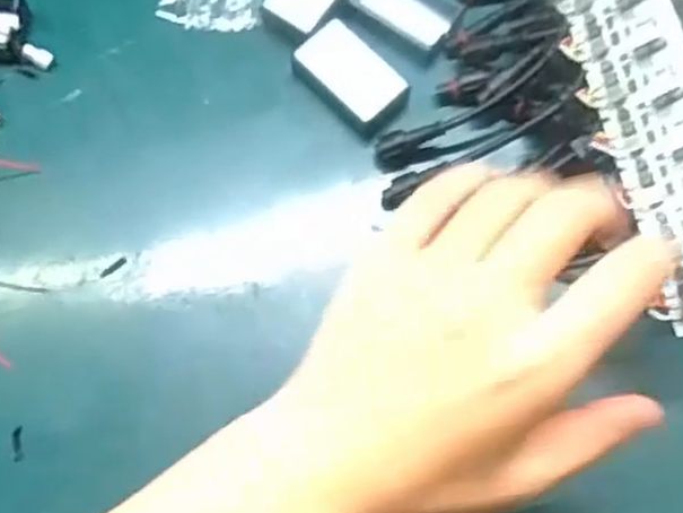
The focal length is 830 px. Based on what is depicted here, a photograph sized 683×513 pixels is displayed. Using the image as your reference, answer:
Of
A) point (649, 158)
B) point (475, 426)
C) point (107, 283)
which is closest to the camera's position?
point (475, 426)

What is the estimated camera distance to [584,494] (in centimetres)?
34.4

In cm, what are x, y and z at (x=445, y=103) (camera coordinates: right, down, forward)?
(5.0, -7.3, 39.7)

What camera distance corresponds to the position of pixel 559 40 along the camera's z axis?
368 millimetres

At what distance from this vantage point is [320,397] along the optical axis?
0.256 meters

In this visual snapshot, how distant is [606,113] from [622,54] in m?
0.026

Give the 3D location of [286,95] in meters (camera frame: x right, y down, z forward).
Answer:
(-0.027, -0.078, 0.402)

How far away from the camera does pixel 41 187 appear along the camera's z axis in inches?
15.32

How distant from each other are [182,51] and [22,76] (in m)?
0.078

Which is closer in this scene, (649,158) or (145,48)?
(649,158)

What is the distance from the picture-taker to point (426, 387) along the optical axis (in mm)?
244

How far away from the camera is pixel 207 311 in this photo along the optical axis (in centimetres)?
37.2

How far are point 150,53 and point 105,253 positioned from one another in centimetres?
10.3

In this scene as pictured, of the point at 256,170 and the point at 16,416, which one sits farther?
the point at 256,170

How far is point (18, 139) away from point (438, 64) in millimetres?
206

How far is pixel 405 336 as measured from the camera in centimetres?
25.1

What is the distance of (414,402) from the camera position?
0.801ft

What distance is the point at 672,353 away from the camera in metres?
0.365

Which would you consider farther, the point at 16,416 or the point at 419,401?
the point at 16,416

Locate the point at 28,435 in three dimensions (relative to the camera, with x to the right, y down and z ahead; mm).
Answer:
(-134, 77, 357)

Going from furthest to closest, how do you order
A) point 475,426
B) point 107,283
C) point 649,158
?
point 107,283 → point 649,158 → point 475,426

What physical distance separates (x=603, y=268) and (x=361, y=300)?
0.074 metres

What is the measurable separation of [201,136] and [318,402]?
18.6 cm
